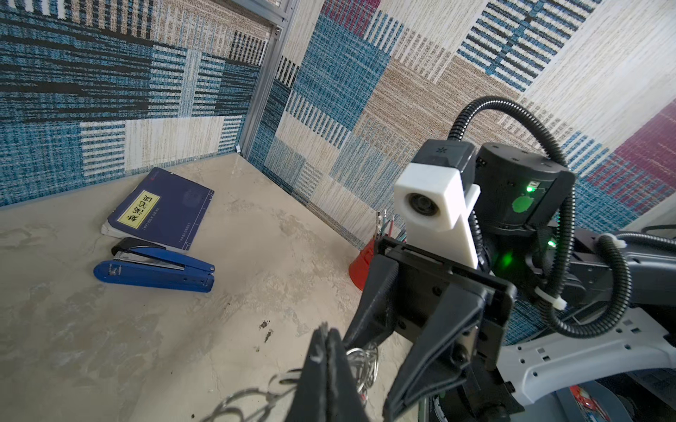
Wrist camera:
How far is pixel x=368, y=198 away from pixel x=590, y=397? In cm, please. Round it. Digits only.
79
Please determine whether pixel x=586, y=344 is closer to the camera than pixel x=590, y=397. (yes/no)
Yes
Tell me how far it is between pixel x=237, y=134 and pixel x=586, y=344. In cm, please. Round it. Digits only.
88
